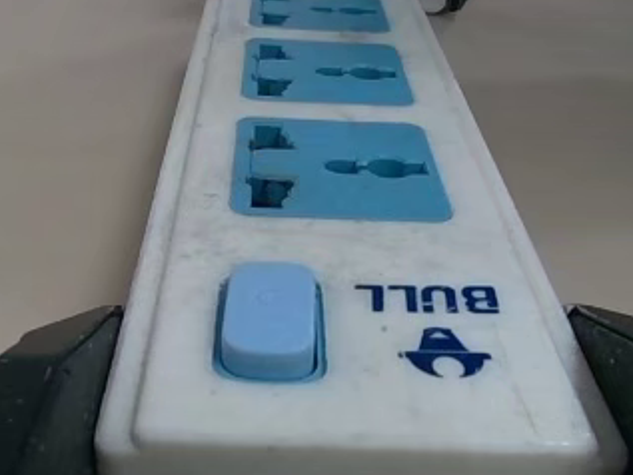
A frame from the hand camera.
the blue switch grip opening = 1 cm
